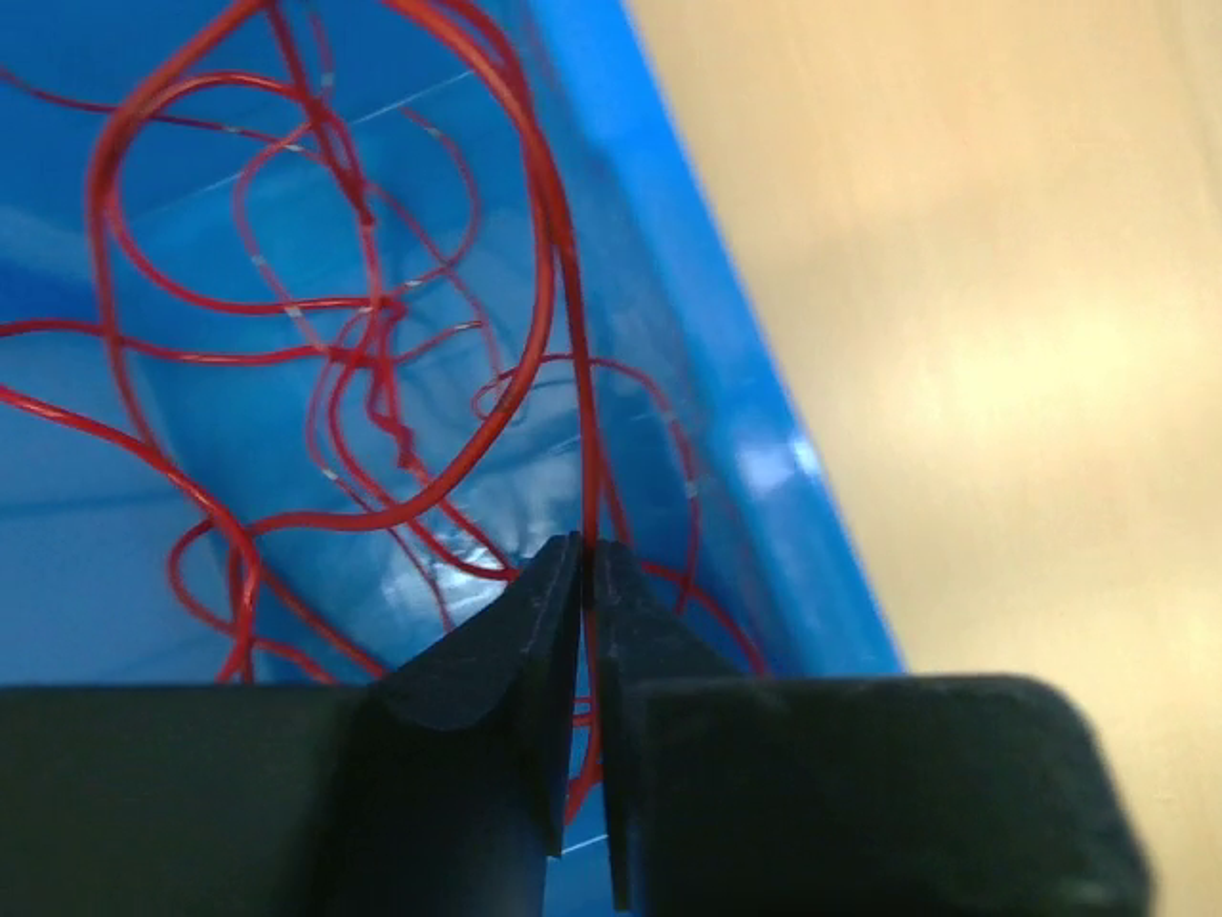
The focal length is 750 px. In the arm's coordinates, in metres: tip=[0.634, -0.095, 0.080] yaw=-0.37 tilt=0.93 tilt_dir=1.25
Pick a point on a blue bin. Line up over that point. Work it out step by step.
Blue bin: pixel (90, 524)
Where the gripper would land: (606, 538)
Gap right in the picture ≈ -0.109 m
Gap up in the picture ≈ 0.006 m
Picture right, in the arm's axes = (cos(yaw), sin(yaw)) = (cos(-0.37), sin(-0.37)) = (0.932, -0.362)
Picture up, in the arm's axes = (-sin(yaw), cos(yaw)) = (0.362, 0.932)
Move = gap right * picture right + gap up * picture up = -0.109 * (0.932, -0.362) + 0.006 * (0.362, 0.932) = (-0.099, 0.045) m
New position = tip + move = (0.634, -0.095) + (-0.099, 0.045) = (0.535, -0.050) m
Length of the move = sqrt((-0.099)^2 + 0.045^2) = 0.109 m
Lined up before moving (within 0.02 m)? 0.109 >= 0.02, so no
